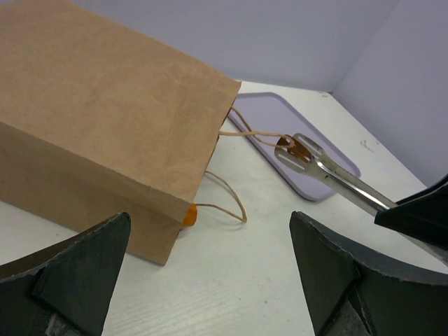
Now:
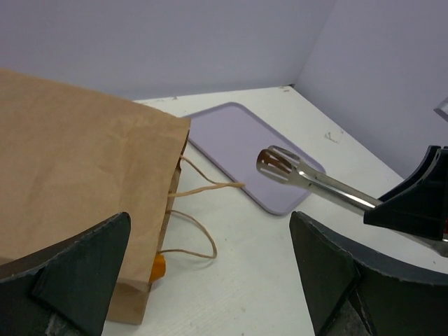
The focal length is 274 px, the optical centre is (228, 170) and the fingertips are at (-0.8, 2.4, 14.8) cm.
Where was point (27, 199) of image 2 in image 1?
[84, 103]
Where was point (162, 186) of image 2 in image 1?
[213, 124]
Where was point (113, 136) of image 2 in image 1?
[169, 75]
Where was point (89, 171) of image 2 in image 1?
[144, 96]
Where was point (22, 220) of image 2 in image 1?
[77, 119]
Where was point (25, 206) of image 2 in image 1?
[81, 109]
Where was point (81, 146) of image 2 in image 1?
[138, 75]
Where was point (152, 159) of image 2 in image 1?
[204, 101]
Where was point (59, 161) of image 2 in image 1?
[117, 81]
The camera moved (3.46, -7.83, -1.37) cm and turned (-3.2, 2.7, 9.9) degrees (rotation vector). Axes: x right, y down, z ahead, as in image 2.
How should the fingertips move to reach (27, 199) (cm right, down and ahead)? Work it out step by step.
Same point in image 1: (84, 103)
Lens distortion: small
Without the rotation = (84, 103) rotated by (3.2, -2.7, -9.9) degrees = (54, 113)
Parallax in y = 113 − 199 = -86 px
Pixels from centre = 113 − 170 = -57 px
Depth = (focal length × move down − pixels from centre × move ahead) ÷ parallax = (274 × (-7.83) − (-57) × (-1.37)) ÷ (-86) = (-2145.42 − 78.09) ÷ (-86) = -2223.51 ÷ (-86) = 25.9 cm
Right of the camera ≈ -19.3 cm
Down from the camera ≈ 2.8 cm
Offset = (right, down, depth) − fingertips = (-19.3, 2.8, 25.9) − (-0.8, 2.4, 14.8) = (-18.5, 0.4, 11.1) cm
Would the fingertips close on that exact spot? no
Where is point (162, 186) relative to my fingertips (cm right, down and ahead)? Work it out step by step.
Same point in image 1: (213, 124)
Lens distortion: small
Without the rotation = (213, 124) rotated by (3.2, -2.7, -9.9) degrees = (191, 112)
Parallax in y = 112 − 186 = -74 px
Pixels from centre = 112 − 170 = -58 px
Depth = (focal length × move down − pixels from centre × move ahead) ÷ parallax = (274 × (-7.83) − (-58) × (-1.37)) ÷ (-74) = (-2145.42 − 79.46) ÷ (-74) = -2224.88 ÷ (-74) = 30.1 cm
Right of the camera = (x − centre x) × depth ÷ focal length = (162 − 228) × 30.1 ÷ 274 = -7.3 cm
Down from the camera = (y − centre y) × depth ÷ focal length = (186 − 170) × 30.1 ÷ 274 = 1.8 cm
Offset = (right, down, depth) − fingertips = (-7.3, 1.8, 30.1) − (-0.8, 2.4, 14.8) = (-6.5, -0.6, 15.3) cm
Would the fingertips close on that exact spot? no
